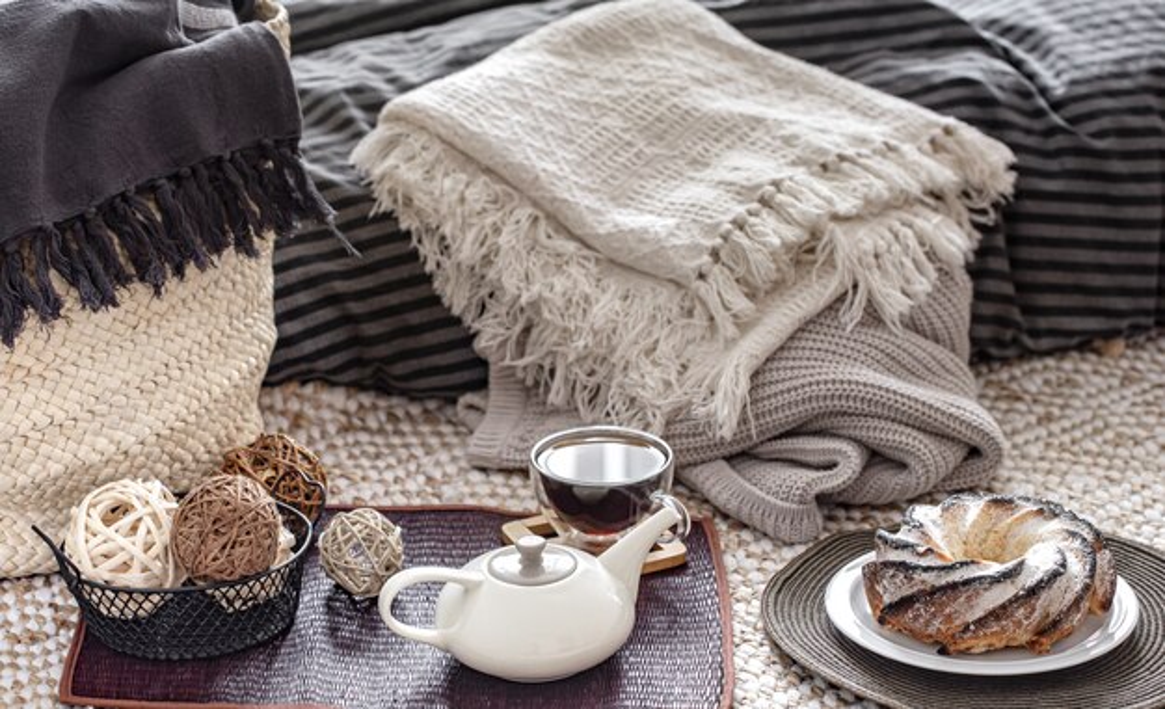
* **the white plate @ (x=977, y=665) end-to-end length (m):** 0.2
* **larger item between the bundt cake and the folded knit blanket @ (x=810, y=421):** folded knit blanket
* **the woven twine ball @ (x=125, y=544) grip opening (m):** 0.1
